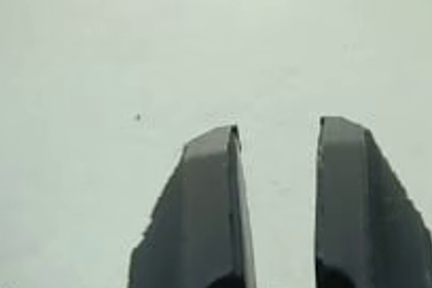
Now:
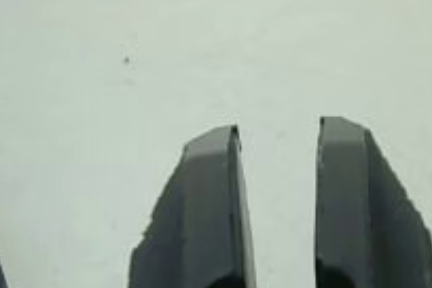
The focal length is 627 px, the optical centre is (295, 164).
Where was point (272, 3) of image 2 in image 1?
[274, 60]
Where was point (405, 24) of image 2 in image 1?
[401, 82]
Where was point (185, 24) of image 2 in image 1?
[192, 81]
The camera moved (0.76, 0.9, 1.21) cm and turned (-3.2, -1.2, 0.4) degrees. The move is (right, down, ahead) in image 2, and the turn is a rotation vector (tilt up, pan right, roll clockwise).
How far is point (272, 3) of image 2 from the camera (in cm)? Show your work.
Same point in image 1: (274, 60)
Lens distortion: small
Without the rotation = (274, 60) rotated by (3.2, 1.2, -0.4) degrees = (286, 24)
Shift in y = 24 - 3 = 21 px
Pixels from centre = 24 - 164 = -140 px
Depth = (focal length · move down - pixels from centre · move ahead) / shift = (627 · 0.9 - (-140) · 1.21) / 21 = (564.3 - (-169.4)) / 21 = 733.7 / 21 = 34.9 cm
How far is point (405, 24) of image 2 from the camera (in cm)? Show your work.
Same point in image 1: (401, 82)
Lens distortion: small
Without the rotation = (401, 82) rotated by (3.2, 1.2, -0.4) degrees = (415, 45)
Shift in y = 45 - 24 = 21 px
Pixels from centre = 45 - 164 = -119 px
Depth = (focal length · move down - pixels from centre · move ahead) / shift = (627 · 0.9 - (-119) · 1.21) / 21 = (564.3 - (-143.99)) / 21 = 708.29 / 21 = 33.7 cm
